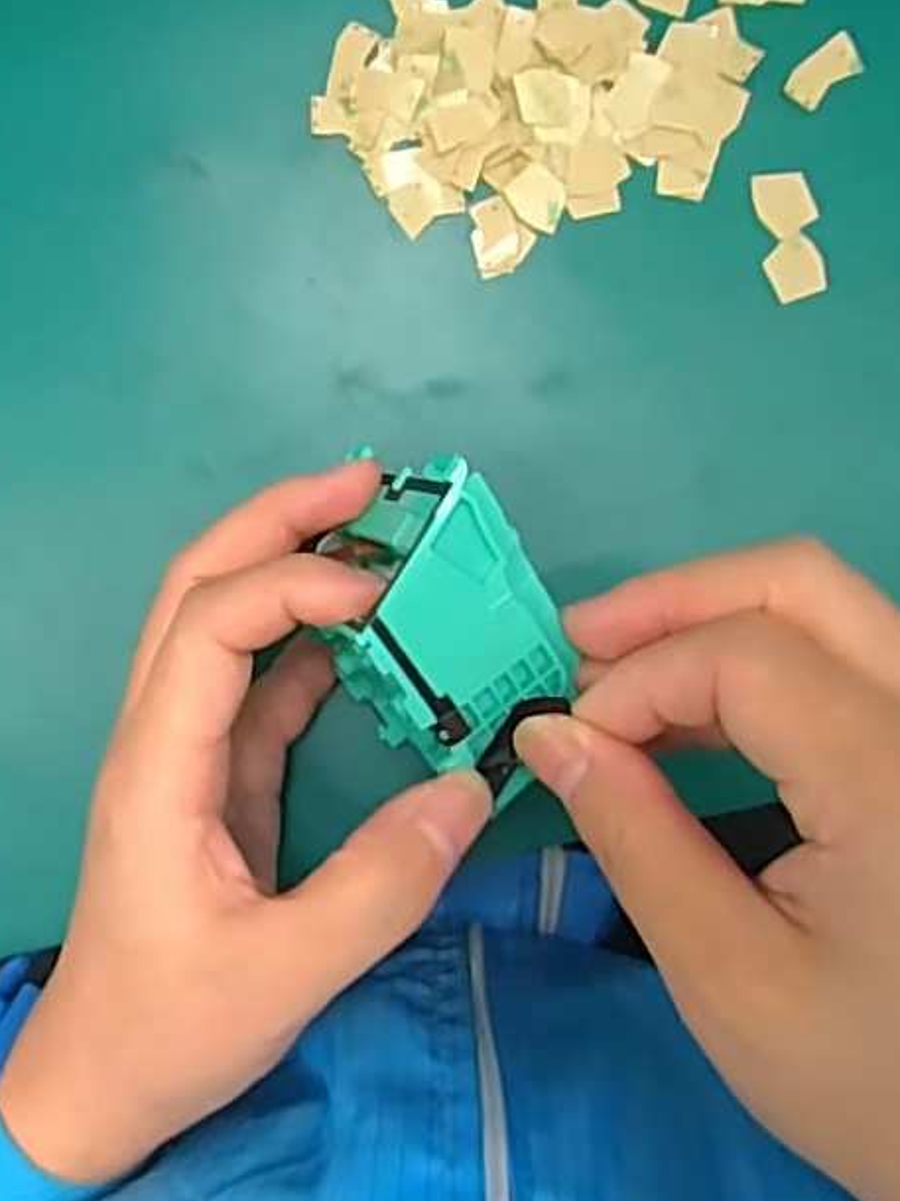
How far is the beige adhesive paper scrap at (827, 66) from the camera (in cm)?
29.1
